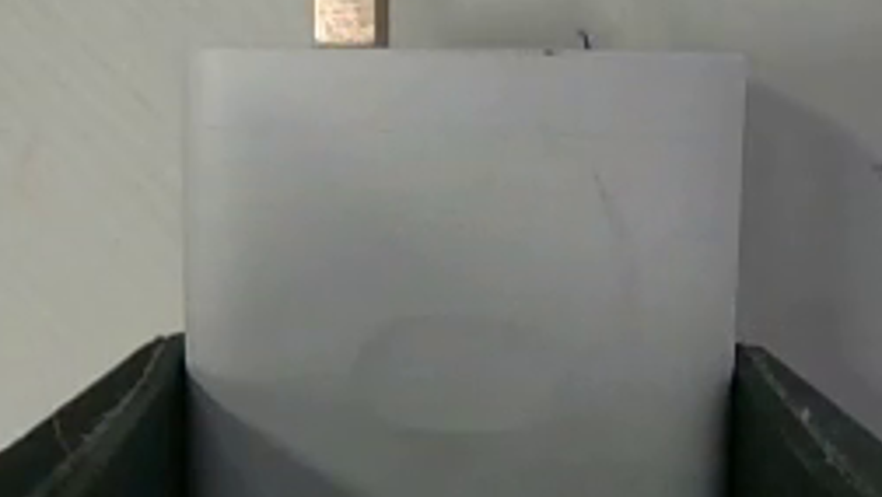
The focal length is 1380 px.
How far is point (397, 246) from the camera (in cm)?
12.6
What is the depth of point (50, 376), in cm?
22.0
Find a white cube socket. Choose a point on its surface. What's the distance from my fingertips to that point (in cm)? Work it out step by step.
Where the fingertips would meet: at (459, 377), depth ≈ 14.9 cm
White cube socket: at (463, 257), depth ≈ 12.6 cm
Ahead = object depth − fingertip depth = 12.6 − 14.9 = -2.3 cm
Right of the fingertips ≈ 0.1 cm
Down from the fingertips ≈ -1.4 cm
Total distance = √(ahead² + right² + down²) = √((-2.3)² + 0.1² + (-1.4)²) = 2.7 cm
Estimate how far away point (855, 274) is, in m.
0.16
